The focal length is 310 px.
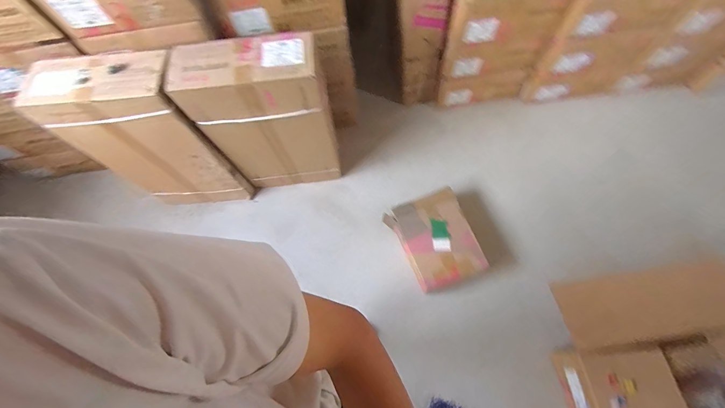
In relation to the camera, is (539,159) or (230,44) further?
(539,159)

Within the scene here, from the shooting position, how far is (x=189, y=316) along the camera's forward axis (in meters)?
0.187

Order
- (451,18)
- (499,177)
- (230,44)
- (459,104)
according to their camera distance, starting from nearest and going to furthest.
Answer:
(230,44) < (451,18) < (499,177) < (459,104)

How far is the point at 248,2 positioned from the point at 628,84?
2.176m

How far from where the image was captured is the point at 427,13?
1.423 metres

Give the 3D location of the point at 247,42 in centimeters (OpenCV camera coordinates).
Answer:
(-39.7, -55.6, 105.7)

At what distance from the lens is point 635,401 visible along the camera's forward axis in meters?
1.088

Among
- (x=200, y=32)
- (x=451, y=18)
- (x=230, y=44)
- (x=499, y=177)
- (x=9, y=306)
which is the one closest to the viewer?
(x=9, y=306)

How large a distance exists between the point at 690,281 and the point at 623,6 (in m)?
1.263

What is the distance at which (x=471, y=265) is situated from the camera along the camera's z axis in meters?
1.370

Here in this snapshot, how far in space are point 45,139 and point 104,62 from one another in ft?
2.750

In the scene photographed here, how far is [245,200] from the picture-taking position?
1.713 metres

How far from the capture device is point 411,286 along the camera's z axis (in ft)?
4.763

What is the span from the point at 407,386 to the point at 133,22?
174.3 centimetres

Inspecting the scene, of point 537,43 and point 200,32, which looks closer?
point 200,32

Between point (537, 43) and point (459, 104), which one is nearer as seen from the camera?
point (537, 43)

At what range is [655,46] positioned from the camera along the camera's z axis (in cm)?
162.4

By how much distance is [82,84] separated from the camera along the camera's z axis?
1.004 meters

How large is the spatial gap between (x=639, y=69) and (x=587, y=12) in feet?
2.172

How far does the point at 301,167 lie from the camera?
1.616 metres

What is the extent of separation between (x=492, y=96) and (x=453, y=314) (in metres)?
1.326

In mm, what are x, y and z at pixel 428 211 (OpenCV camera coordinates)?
(327, 39, 1524)

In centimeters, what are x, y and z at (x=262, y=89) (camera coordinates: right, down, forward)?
(-33.5, -38.3, 103.1)
